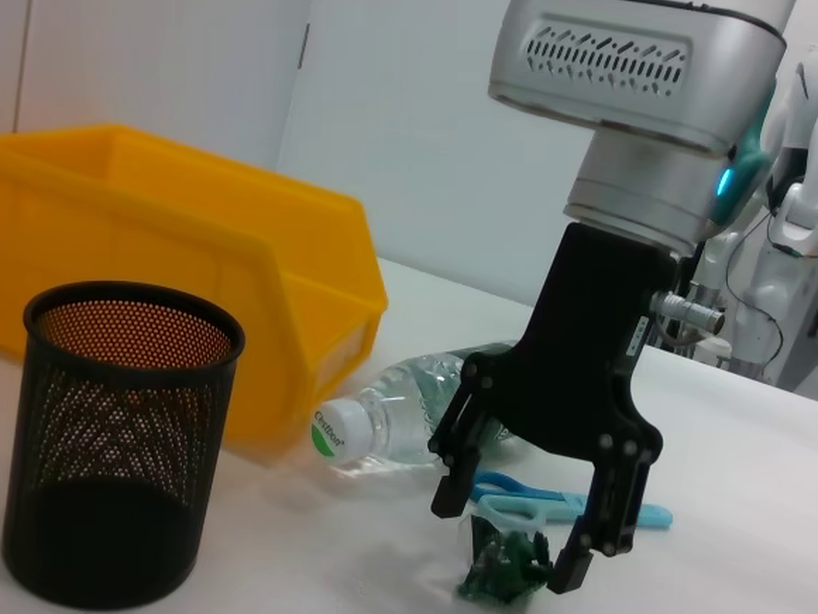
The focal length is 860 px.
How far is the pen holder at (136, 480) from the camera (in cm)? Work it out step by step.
Actual size ≈ 7.5 cm
Edge pixels: (15, 437), (216, 456)
Apparent size = √((216 − 15)² + (456 − 437)²) = 202 px
Depth = focal length × actual size ÷ apparent size = 860 × 7.5 ÷ 202 = 31.9 cm
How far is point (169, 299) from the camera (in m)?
0.370
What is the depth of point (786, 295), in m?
1.703
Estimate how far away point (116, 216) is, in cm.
44.4
